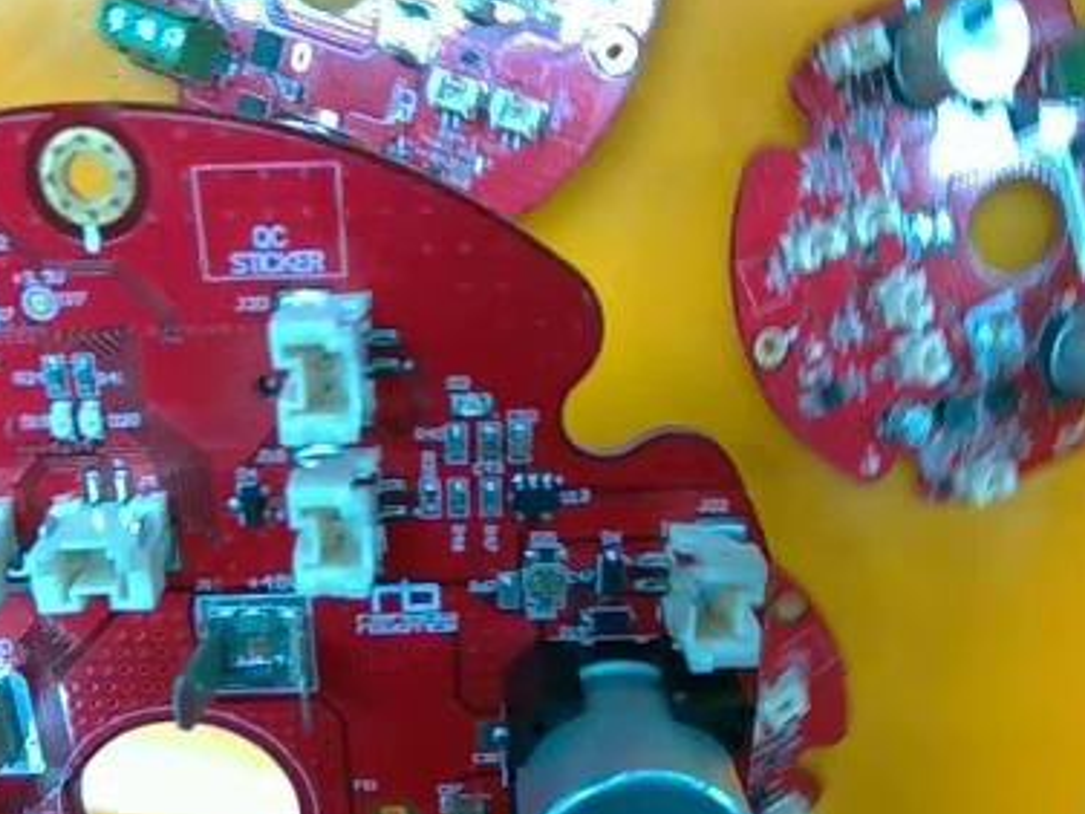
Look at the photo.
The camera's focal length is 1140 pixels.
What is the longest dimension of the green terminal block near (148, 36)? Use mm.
Around 21 millimeters, longest side.
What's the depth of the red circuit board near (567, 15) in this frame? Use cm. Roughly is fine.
Close to 18 centimeters.
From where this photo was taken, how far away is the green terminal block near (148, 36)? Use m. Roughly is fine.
Estimated at 0.18 meters.
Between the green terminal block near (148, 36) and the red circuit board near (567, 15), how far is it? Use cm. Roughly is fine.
Just about 7 centimeters.
